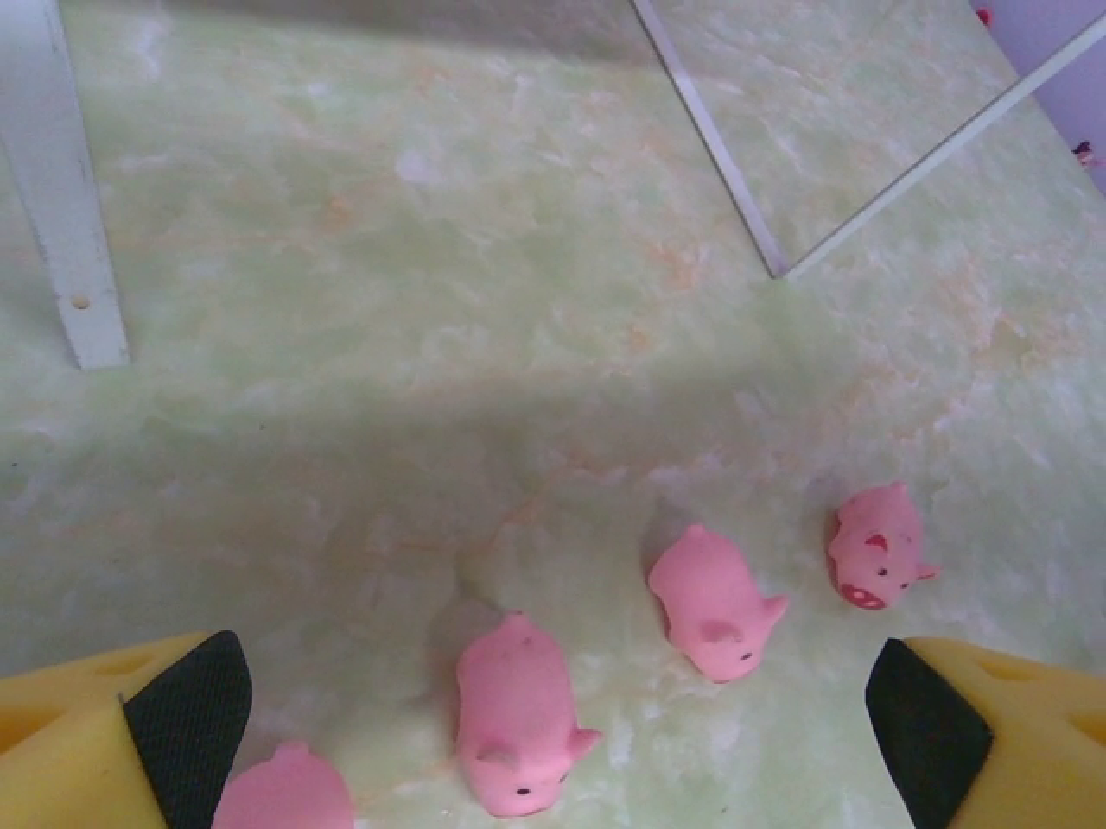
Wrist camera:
Query: the toy seen at 716,608, width
(Unit: cm) Return JSON.
Result: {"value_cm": 4.1}
Query: the corner pig seen at 877,562, width
(Unit: cm) Return JSON.
Result: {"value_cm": 3.6}
Query: Estimate the distance that separates the toy seen at 716,608 and the corner pig seen at 877,562. (Unit: cm) Return JSON.
Result: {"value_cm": 8.0}
Query: Between the white leg seen at 40,111 and the toy seen at 716,608, which is further from where the shot was taken? Return JSON.
Result: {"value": "toy"}
